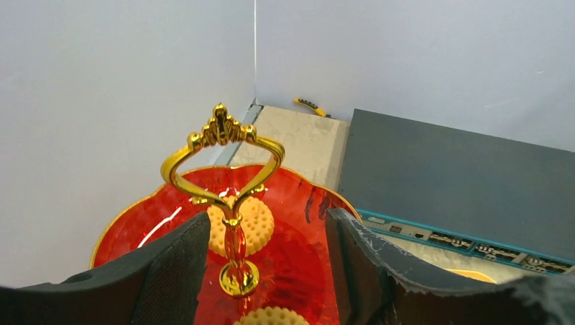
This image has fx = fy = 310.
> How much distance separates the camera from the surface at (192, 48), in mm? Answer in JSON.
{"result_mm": 456}
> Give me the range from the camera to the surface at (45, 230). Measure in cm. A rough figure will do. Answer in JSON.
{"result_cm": 28}
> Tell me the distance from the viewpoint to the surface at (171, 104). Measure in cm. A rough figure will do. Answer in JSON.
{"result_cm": 43}
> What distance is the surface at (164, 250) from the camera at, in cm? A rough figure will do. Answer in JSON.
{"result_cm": 9}
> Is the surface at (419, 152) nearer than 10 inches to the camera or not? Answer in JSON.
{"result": false}
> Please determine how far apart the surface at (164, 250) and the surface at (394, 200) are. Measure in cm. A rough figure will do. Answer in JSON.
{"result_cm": 45}
